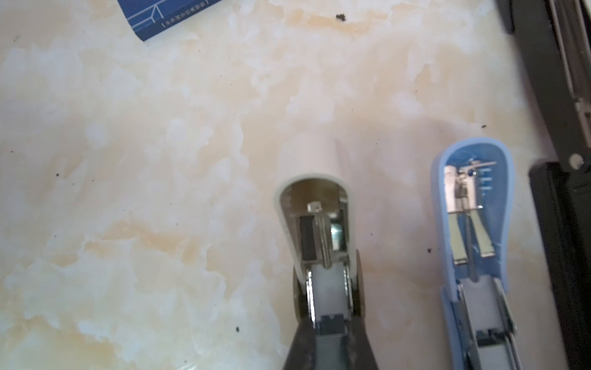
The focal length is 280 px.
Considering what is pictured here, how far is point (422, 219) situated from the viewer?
12.8cm

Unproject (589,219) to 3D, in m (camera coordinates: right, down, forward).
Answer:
(0.119, 0.013, 0.098)

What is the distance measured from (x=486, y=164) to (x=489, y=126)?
5.6cm

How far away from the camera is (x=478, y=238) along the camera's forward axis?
4.09 inches

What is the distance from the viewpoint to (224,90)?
0.164 metres

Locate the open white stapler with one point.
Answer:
[318, 204]

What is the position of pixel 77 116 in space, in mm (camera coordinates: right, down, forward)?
(-125, -38, 175)

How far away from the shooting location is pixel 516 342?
0.358ft

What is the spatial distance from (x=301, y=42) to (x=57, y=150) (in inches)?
5.90

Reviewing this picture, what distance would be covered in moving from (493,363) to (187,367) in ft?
0.415

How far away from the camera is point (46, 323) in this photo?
0.147 m

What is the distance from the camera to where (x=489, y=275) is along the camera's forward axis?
0.338ft

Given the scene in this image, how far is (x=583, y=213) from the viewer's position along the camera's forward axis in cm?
10.0

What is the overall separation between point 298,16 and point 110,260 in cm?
16.4

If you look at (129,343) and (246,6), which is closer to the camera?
(129,343)

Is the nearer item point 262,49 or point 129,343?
point 129,343

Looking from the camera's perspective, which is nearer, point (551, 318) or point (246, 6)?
point (551, 318)

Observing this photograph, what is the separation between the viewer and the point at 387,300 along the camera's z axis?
123 millimetres

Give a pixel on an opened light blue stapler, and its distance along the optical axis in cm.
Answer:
(472, 194), 10.3 cm
